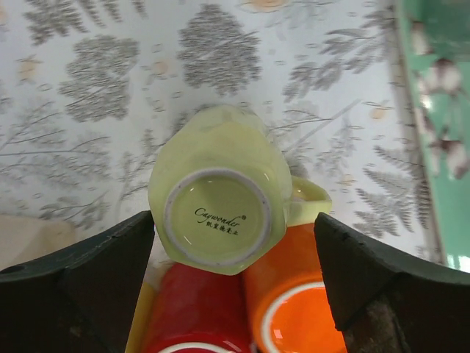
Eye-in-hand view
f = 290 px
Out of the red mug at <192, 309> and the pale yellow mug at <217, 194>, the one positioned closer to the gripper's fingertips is the pale yellow mug.
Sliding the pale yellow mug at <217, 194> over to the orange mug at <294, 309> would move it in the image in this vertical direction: down.
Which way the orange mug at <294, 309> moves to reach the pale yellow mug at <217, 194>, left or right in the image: left.
